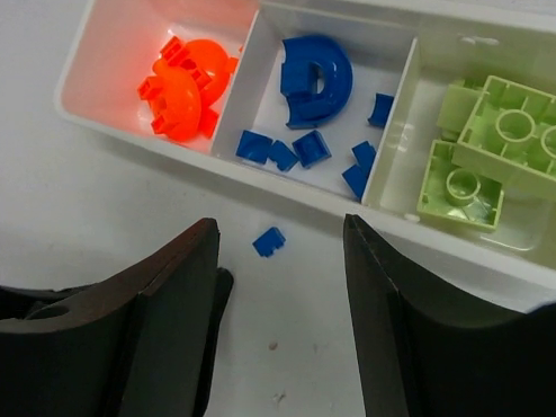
Operator: Moving the small blue brick near (x=272, y=239) toward the white tray near (x=410, y=44): up or down, as seen in the picture?
Robot: Up
Operator: quick check: the white tray near (x=410, y=44) to the left of gripper? Answer yes or no.
Robot: No
Operator: Which direction, right or left, gets the small blue brick near (x=272, y=239) over to the white tray near (x=410, y=44)?
Robot: Right
Operator: So if the arm pushes the gripper 20 cm forward, do the fingertips end up past the white tray near (x=410, y=44) or not? Answer yes or no.
Robot: Yes
Operator: Does pushing the gripper 2.2 cm ahead make its fingertips undershoot the small blue brick near (x=272, y=239)? Answer yes or no.
Robot: Yes
